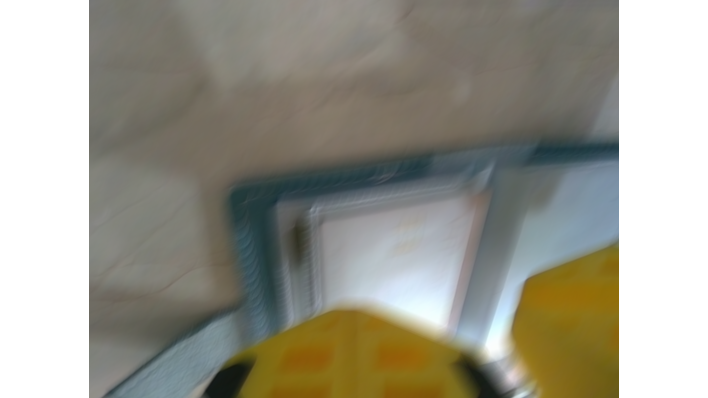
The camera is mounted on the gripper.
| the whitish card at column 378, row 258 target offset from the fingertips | 0.8 centimetres to the right / 1.5 centimetres up / 1.1 centimetres forward |
